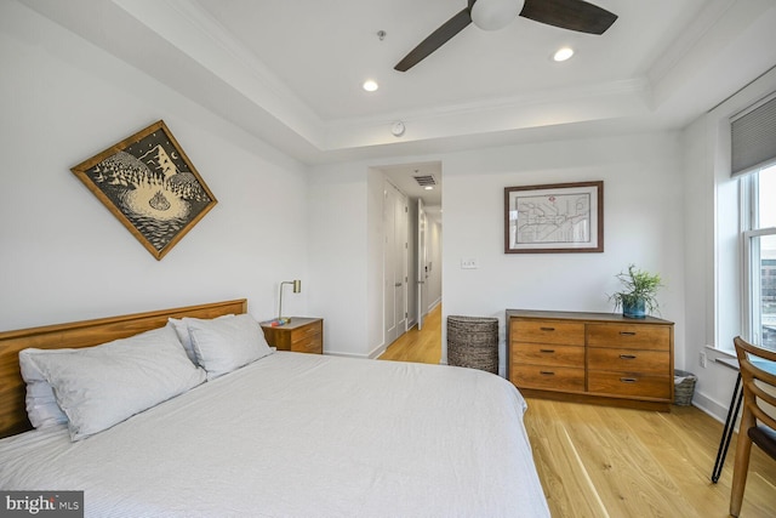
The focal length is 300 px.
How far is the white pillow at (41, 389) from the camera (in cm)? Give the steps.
Endpoints: (44, 349), (43, 429)
Actual span ≈ 34.3 cm
Span in the image = √((44 − 43)² + (429 − 349)²) = 80 px
Depth = focal length × actual span ÷ span in the image = 300 × 34.3 ÷ 80 = 128.6 cm
